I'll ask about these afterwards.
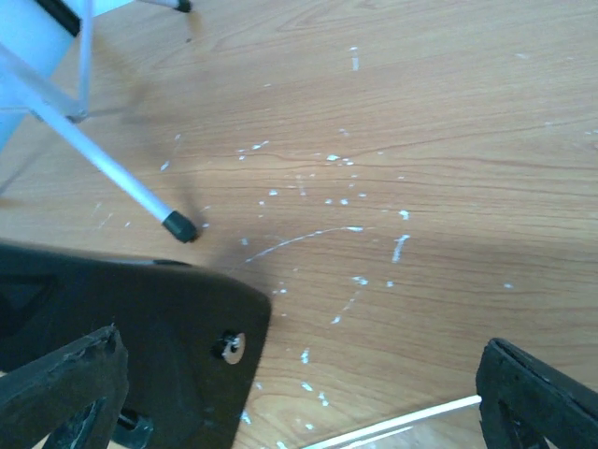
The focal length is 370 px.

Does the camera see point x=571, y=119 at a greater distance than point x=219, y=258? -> No.
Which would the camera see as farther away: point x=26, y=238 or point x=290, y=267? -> Point x=26, y=238.
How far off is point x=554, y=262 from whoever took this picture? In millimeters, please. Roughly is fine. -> 193 millimetres.
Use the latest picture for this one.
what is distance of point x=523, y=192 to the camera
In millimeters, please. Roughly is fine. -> 217 millimetres.
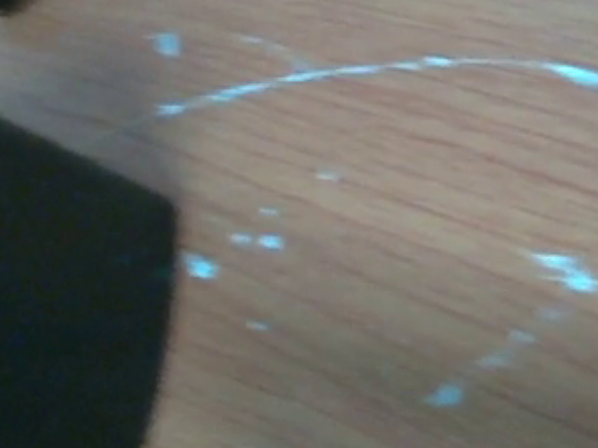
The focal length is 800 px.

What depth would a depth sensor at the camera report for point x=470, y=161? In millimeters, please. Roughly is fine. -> 150 millimetres.
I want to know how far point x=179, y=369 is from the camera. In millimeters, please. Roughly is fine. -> 155 millimetres.
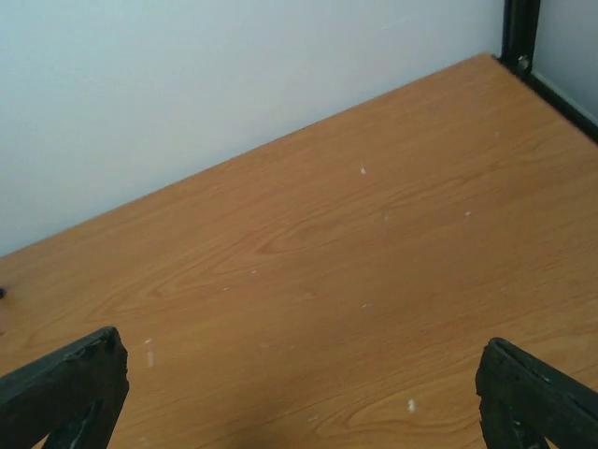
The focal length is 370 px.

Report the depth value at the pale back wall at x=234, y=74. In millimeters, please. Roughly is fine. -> 470 millimetres.
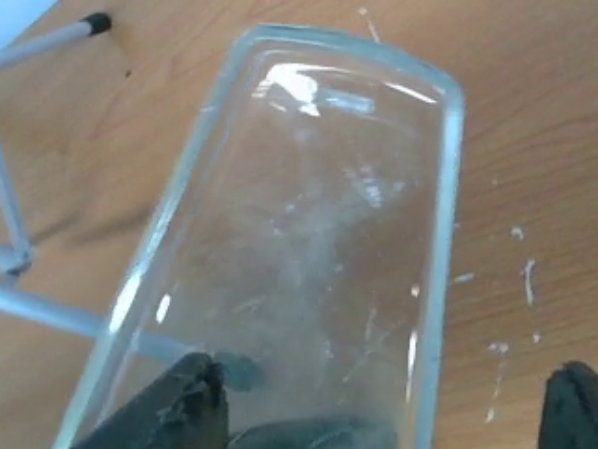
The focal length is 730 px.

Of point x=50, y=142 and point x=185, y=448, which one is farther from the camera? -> Point x=50, y=142.
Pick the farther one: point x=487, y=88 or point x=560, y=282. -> Point x=487, y=88.
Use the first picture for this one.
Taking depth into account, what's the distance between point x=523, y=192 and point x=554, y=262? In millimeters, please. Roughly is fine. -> 46 millimetres.
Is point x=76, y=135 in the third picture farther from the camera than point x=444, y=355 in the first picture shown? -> Yes.
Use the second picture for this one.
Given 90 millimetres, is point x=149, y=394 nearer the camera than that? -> No.
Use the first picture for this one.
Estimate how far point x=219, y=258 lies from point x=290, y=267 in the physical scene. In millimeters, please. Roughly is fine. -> 66 millimetres.
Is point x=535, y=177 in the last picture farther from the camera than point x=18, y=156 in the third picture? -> No.
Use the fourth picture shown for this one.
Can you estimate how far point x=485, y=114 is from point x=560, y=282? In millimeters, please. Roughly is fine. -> 96 millimetres.
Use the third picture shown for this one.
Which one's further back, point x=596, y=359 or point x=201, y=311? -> Point x=201, y=311.
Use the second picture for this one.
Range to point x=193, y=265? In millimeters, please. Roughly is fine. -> 162 millimetres.
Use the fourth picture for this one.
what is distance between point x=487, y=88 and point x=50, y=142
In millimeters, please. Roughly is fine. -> 475 millimetres.
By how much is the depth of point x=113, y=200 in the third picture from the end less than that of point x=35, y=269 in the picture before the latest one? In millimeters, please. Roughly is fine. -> 415 millimetres.
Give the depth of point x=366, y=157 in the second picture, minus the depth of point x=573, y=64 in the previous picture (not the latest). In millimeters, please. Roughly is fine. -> -257 millimetres.
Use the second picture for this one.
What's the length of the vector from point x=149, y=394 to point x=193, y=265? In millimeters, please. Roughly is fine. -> 27 millimetres.
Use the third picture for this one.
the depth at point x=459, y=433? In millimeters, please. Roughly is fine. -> 248 millimetres.
